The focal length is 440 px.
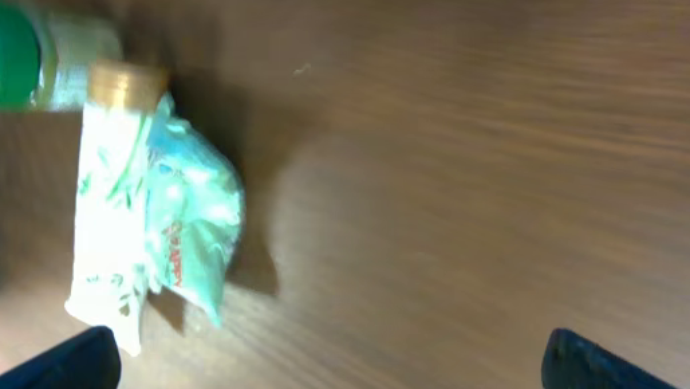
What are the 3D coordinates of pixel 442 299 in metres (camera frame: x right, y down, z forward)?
(0.048, 0.051, 0.215)

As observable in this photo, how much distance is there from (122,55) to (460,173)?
25.6cm

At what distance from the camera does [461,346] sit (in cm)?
21.4

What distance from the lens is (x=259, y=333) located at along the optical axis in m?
0.28

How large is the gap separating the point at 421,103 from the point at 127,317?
259 millimetres

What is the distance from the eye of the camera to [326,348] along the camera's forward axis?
25.7cm

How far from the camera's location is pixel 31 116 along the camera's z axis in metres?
0.40

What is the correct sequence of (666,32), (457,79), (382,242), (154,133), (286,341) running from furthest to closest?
(286,341) → (154,133) → (382,242) → (457,79) → (666,32)

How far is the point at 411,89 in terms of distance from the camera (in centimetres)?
20.8

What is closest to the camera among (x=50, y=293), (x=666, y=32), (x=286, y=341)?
(x=666, y=32)

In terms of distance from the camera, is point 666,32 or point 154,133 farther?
point 154,133

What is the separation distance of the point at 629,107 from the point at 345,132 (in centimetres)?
12.4

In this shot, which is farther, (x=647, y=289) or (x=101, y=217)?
(x=101, y=217)

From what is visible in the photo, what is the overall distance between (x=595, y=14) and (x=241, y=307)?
0.25 metres

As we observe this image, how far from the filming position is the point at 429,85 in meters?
0.20

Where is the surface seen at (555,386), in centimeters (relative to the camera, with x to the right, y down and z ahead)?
(4.4, 4.0, 9.2)

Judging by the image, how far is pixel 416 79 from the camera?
0.676 feet

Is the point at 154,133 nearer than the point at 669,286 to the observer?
No

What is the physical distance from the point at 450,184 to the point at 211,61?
0.556 feet

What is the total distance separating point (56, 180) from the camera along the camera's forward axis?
39.2 cm

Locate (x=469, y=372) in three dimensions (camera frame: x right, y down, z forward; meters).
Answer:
(0.060, 0.086, 0.213)

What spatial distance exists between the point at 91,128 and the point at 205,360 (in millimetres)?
181

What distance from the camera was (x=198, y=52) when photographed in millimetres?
276
